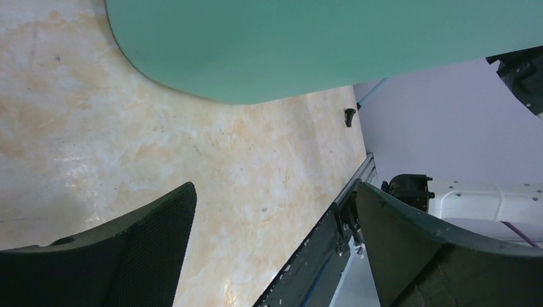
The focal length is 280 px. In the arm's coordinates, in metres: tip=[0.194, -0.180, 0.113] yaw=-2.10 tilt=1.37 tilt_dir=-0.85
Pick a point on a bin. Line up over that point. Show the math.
Bin: at (320, 44)
Spot straight below the gripper: (157, 203)
Gap right in the picture ≈ 0.001 m
Gap up in the picture ≈ 0.082 m
Picture right, in the arm's axes = (cos(yaw), sin(yaw)) = (cos(-2.10), sin(-2.10)) = (-0.505, -0.863)
Picture up, in the arm's axes = (-sin(yaw), cos(yaw)) = (0.863, -0.505)
Move = gap right × picture right + gap up × picture up = 0.001 × (-0.505, -0.863) + 0.082 × (0.863, -0.505) = (0.070, -0.042) m
New position = tip + move = (0.194, -0.180) + (0.070, -0.042) = (0.264, -0.222) m
Length of the move = √(0.070² + (-0.042)²) = 0.082 m
Lined up to begin with (within 0.02 m)? 0.082 ≥ 0.02, so no
